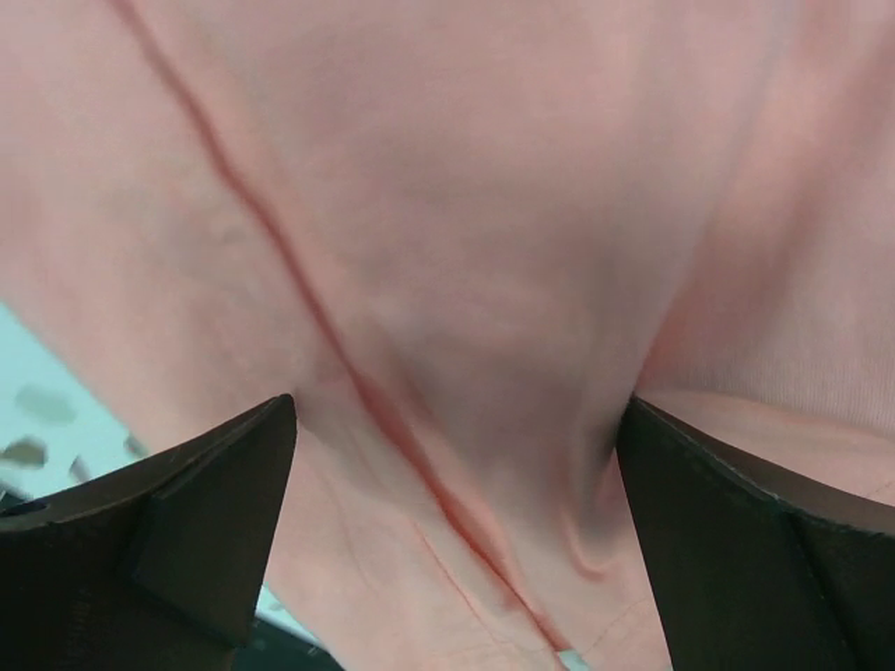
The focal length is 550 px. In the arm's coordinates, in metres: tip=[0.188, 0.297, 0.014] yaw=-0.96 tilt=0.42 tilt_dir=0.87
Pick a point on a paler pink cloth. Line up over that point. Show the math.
Paler pink cloth: pixel (457, 222)
Where the gripper would land: (453, 409)
Gap right in the picture ≈ 0.001 m
Gap up in the picture ≈ 0.050 m
Picture right, in the arm's axes = (cos(yaw), sin(yaw)) = (cos(-0.96), sin(-0.96)) = (0.574, -0.819)
Picture up, in the arm's axes = (-sin(yaw), cos(yaw)) = (0.819, 0.574)
Move = gap right × picture right + gap up × picture up = 0.001 × (0.574, -0.819) + 0.050 × (0.819, 0.574) = (0.042, 0.028) m
Goal = tip + move = (0.188, 0.297) + (0.042, 0.028) = (0.230, 0.325) m
Length of the move = √(0.042² + 0.028²) = 0.050 m
Lined up already (within 0.02 m)? 0.050 ≥ 0.02, so no
